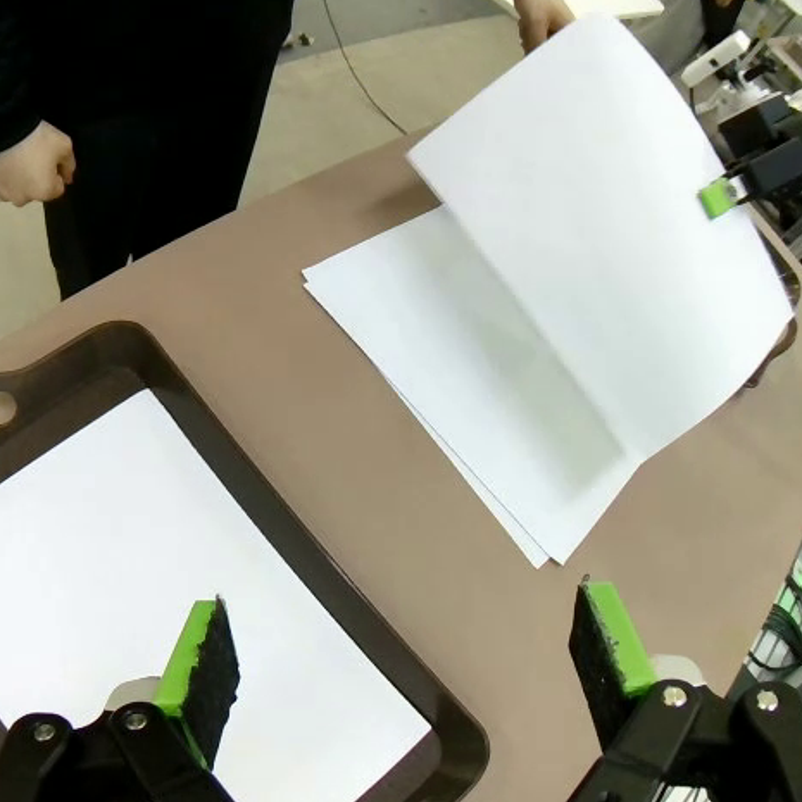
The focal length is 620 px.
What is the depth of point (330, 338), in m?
0.472
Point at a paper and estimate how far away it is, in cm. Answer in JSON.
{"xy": [62, 585], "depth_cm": 34.3}
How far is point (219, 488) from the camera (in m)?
0.397
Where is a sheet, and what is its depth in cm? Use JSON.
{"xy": [414, 294], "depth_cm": 51.1}
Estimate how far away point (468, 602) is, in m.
0.418
